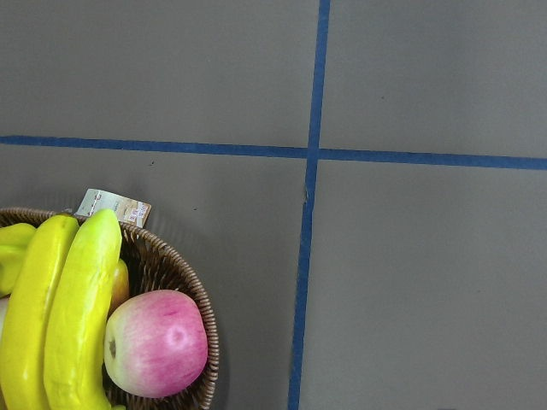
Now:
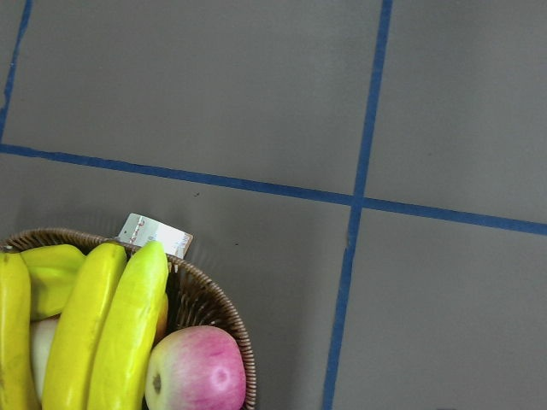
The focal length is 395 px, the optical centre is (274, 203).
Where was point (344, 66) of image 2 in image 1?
[288, 16]
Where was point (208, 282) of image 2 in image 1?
[163, 246]
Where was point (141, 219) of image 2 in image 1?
[98, 193]
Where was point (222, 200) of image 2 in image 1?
[177, 166]
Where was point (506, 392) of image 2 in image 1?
[478, 332]
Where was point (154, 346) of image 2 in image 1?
[111, 312]
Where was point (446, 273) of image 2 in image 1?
[408, 217]
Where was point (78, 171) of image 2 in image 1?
[33, 152]
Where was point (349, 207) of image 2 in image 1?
[305, 160]
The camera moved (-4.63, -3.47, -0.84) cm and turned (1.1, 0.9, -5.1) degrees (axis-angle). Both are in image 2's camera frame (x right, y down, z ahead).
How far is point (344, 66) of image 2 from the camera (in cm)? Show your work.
Same point in image 1: (288, 16)
Lens distortion: small
Corrected for the turn = (288, 16) rotated by (-1.1, -0.9, 5.1) degrees = (298, 27)
Parallax in x = 298 - 344 = -46 px
Pixels from centre = 298 - 274 = 24 px
Depth = (focal length * move right - pixels from centre * move ahead) / parallax = (395 * (-4.63) - 24 * (-0.84)) / (-46) = (-1828.85 - (-20.16)) / (-46) = -1808.69 / (-46) = 39.3 cm
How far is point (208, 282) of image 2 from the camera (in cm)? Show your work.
Same point in image 1: (163, 246)
Lens distortion: small
Corrected for the turn = (163, 246) rotated by (-1.1, -0.9, 5.1) degrees = (152, 244)
Parallax in x = 152 - 208 = -56 px
Pixels from centre = 152 - 274 = -122 px
Depth = (focal length * move right - pixels from centre * move ahead) / parallax = (395 * (-4.63) - (-122) * (-0.84)) / (-56) = (-1828.85 - 102.48) / (-56) = -1931.33 / (-56) = 34.5 cm
